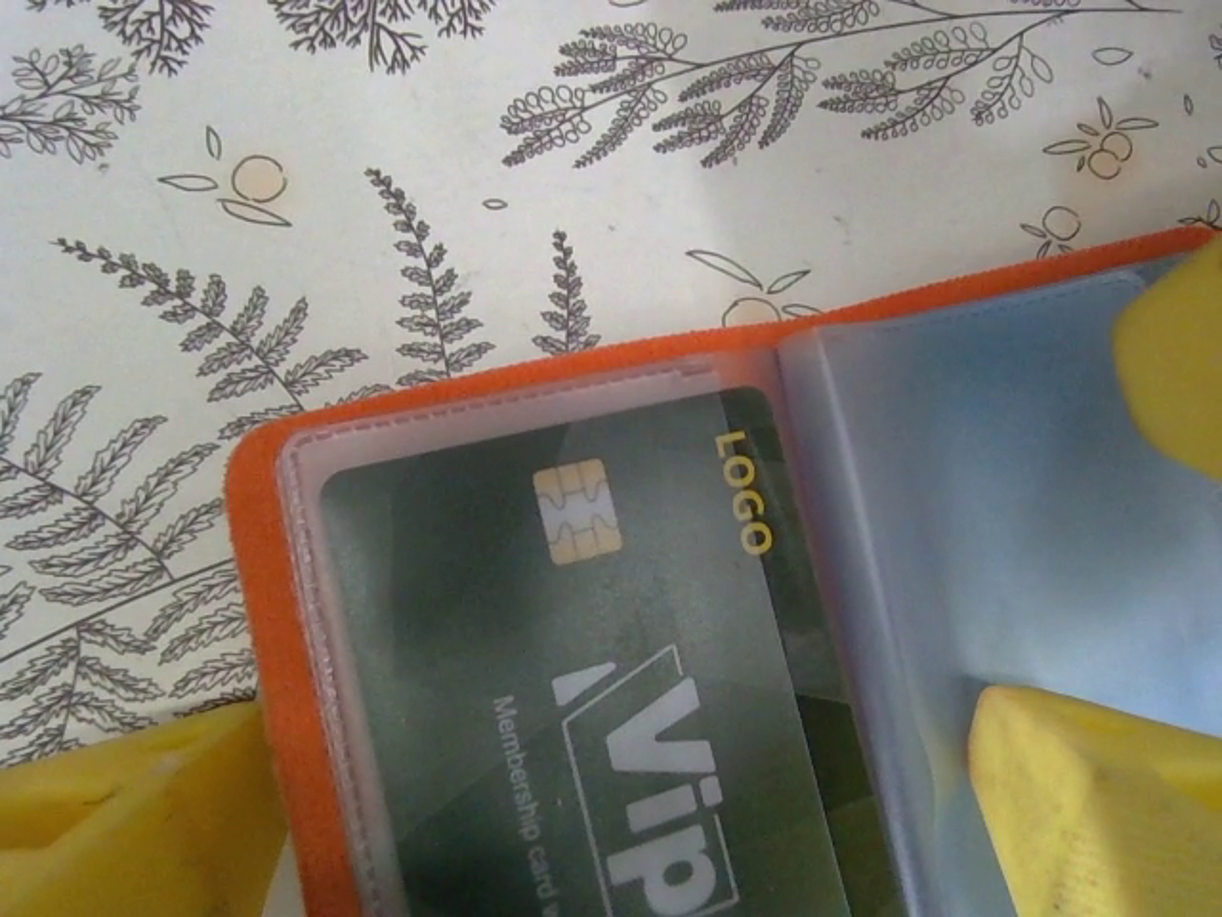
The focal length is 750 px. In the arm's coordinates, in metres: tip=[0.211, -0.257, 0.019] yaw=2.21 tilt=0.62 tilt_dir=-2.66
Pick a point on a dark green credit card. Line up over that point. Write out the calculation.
Dark green credit card: pixel (573, 726)
Going straight down, the gripper lands at: (631, 732)
Error right in the image ≈ -0.008 m
Error up in the image ≈ 0.003 m
Image right, in the arm's axes = (cos(yaw), sin(yaw)) = (cos(2.21), sin(2.21)) = (-0.597, 0.803)
Image up, in the arm's axes = (-sin(yaw), cos(yaw)) = (-0.803, -0.597)
Move = error right × image right + error up × image up = -0.008 × (-0.597, 0.803) + 0.003 × (-0.803, -0.597) = (0.002, -0.008) m
New position = tip + move = (0.211, -0.257) + (0.002, -0.008) = (0.213, -0.265) m
Distance to move = √(0.002² + (-0.008)²) = 0.008 m
Already lined up (within 0.02 m)? 0.008 < 0.02, so yes
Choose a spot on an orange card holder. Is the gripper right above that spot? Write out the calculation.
Orange card holder: pixel (268, 574)
Going straight down, the gripper lands at: (631, 732)
Error right in the image ≈ -0.041 m
Error up in the image ≈ 0.020 m
Image right, in the arm's axes = (cos(yaw), sin(yaw)) = (cos(2.21), sin(2.21)) = (-0.597, 0.803)
Image up, in the arm's axes = (-sin(yaw), cos(yaw)) = (-0.803, -0.597)
Move = error right × image right + error up × image up = -0.041 × (-0.597, 0.803) + 0.020 × (-0.803, -0.597) = (0.008, -0.045) m
New position = tip + move = (0.211, -0.257) + (0.008, -0.045) = (0.219, -0.302) m
Distance to move = √(0.008² + (-0.045)²) = 0.046 m
Lined up (within 0.02 m)? 0.046 ≥ 0.02, so no
